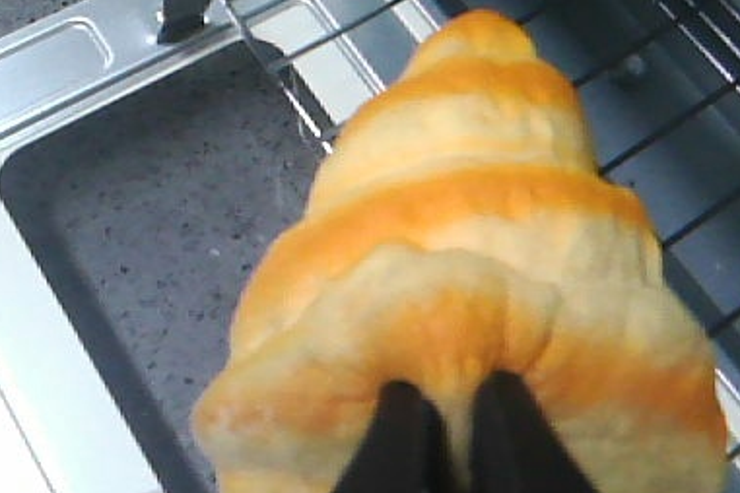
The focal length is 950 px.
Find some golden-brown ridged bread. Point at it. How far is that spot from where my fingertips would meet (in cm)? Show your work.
Where the fingertips would meet: pixel (465, 451), depth: about 11.7 cm
Golden-brown ridged bread: pixel (463, 247), depth: about 12.5 cm
Ahead = object depth - fingertip depth = 12.5 - 11.7 = 0.8 cm
Right of the fingertips: about 0.0 cm
Down from the fingertips: about -2.5 cm
Distance = sqrt(ahead^2 + right^2 + down^2) = sqrt(0.8^2 + 0.0^2 + (-2.5)^2) = 2.6 cm
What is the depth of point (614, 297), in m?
0.127
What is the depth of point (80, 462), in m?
0.226
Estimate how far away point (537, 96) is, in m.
0.149
